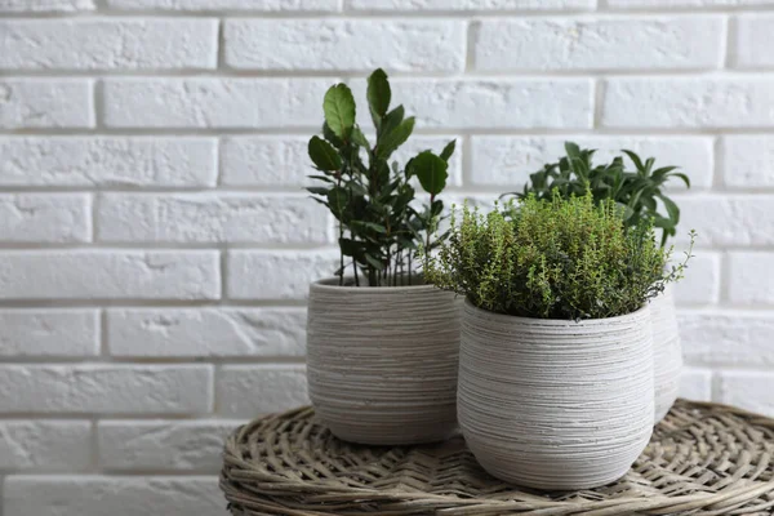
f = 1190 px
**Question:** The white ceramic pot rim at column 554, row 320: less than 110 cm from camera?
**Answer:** yes

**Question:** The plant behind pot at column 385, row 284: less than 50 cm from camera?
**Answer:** no

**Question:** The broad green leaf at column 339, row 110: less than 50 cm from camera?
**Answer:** no

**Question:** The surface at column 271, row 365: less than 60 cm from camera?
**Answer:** no

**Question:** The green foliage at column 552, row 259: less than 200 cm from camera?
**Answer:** yes

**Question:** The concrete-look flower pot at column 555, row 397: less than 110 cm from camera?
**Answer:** yes

